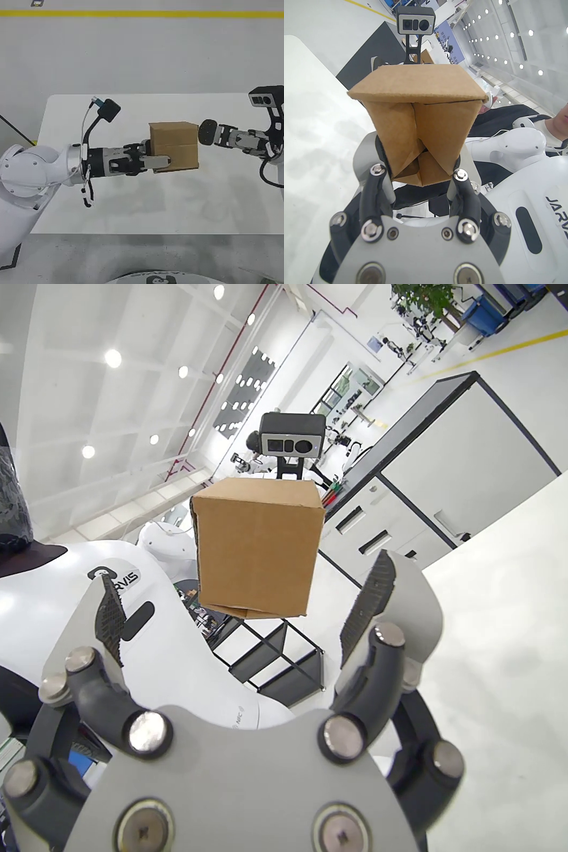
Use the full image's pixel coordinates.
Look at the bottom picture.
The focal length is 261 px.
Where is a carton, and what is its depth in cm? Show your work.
Position in the image: (256, 546)
Edge pixels: (197, 548), (318, 548)
Size in pixels = 318 - 197 = 121 px
Real size ≈ 7.7 cm
Depth = focal length · real size / size in pixels = 261 · 7.7 / 121 = 16.6 cm
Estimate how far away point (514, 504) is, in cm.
78.7
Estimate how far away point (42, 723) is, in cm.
6.9
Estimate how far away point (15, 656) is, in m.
0.27
